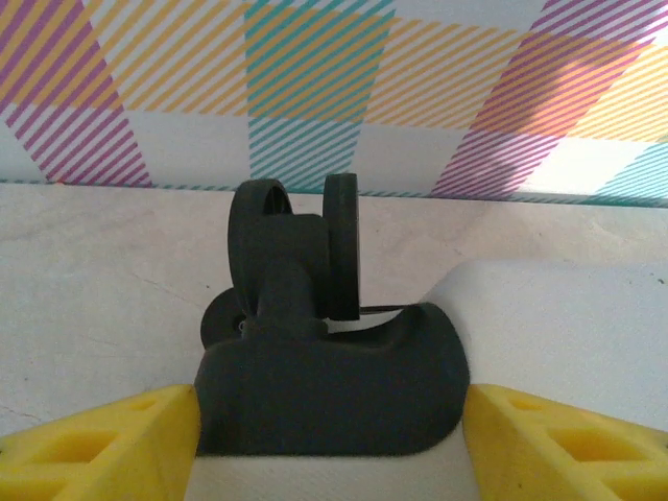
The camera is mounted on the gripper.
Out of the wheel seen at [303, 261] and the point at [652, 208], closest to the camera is the wheel seen at [303, 261].
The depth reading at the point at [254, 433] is 0.088 m.
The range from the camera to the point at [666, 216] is 0.426 m.
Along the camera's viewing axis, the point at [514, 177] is 0.388 m out.
